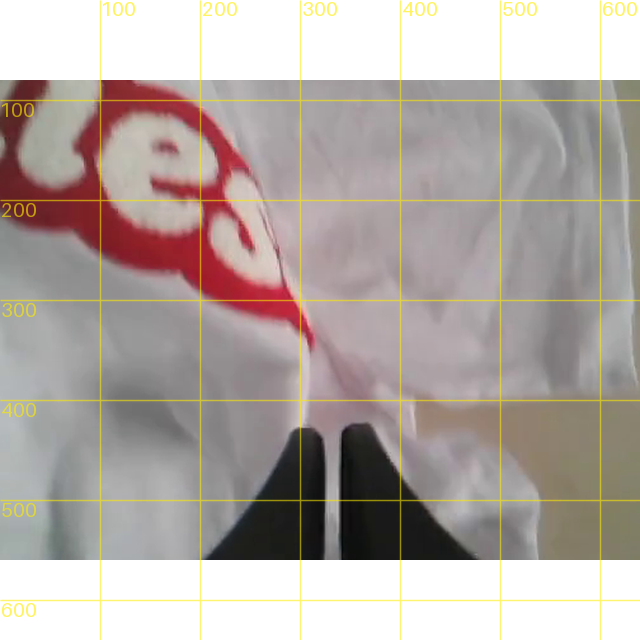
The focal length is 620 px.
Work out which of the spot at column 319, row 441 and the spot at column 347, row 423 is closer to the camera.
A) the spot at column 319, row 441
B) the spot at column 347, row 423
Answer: A
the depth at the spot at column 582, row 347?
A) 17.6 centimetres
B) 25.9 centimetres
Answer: B
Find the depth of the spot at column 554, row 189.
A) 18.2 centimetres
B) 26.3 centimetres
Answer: B
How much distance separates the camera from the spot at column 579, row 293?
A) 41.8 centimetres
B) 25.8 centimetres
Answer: B
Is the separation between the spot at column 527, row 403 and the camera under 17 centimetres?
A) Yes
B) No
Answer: B
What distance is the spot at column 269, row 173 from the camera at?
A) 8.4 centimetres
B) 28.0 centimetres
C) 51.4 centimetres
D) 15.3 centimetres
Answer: B
